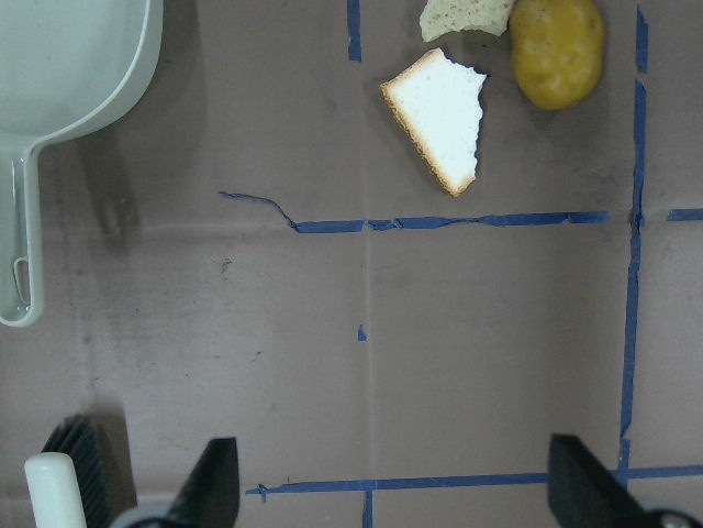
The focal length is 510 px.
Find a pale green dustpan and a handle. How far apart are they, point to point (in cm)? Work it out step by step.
Pale green dustpan: pixel (77, 57), depth ≈ 41.4 cm
Handle: pixel (20, 222), depth ≈ 36.2 cm
Offset across the image ≈ 13.9 cm
Depth offset = 41.4 - 36.2 = 5.2 cm
Total distance = sqrt(offset across the image^2 + depth offset^2) = sqrt(13.9^2 + 5.2^2) = 14.8 cm
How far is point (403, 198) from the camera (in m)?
0.436
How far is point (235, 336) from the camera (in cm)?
45.2
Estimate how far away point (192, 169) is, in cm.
43.0
